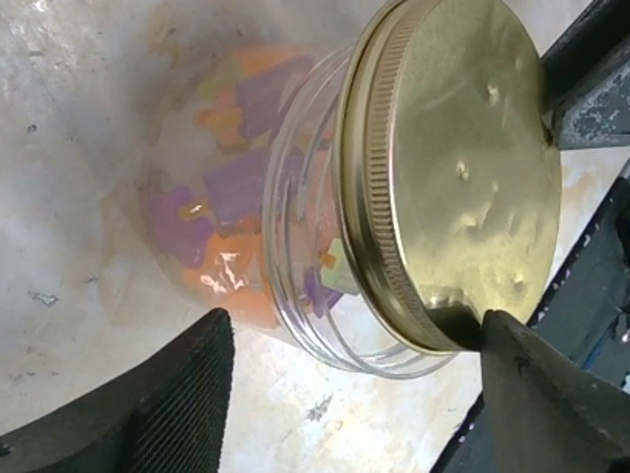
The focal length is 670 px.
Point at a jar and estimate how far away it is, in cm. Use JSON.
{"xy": [335, 221], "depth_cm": 13.5}
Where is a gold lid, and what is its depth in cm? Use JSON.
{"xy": [450, 159], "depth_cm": 14.2}
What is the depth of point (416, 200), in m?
0.13
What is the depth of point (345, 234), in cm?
13.4
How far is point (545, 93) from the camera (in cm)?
17.4
